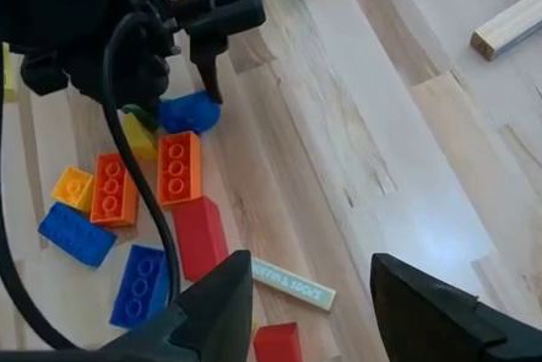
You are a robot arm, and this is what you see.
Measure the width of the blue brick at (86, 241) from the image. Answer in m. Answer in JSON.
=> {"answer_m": 0.032}
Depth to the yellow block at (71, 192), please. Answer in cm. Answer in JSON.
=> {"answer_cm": 35.3}
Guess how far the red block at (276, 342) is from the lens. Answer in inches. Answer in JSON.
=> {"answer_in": 11.0}
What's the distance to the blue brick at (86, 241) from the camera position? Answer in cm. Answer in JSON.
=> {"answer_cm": 33.6}
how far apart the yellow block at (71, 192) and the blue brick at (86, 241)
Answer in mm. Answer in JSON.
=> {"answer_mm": 50}
